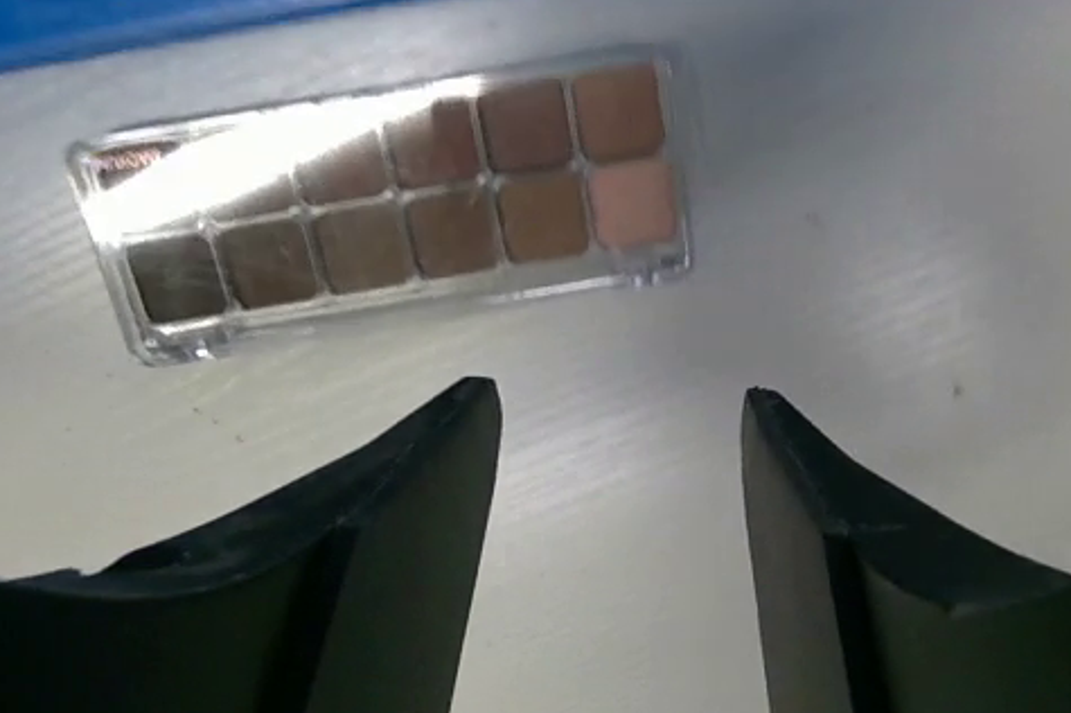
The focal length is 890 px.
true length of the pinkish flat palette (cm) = 13.2
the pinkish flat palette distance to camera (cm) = 19.9
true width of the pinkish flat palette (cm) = 4.8
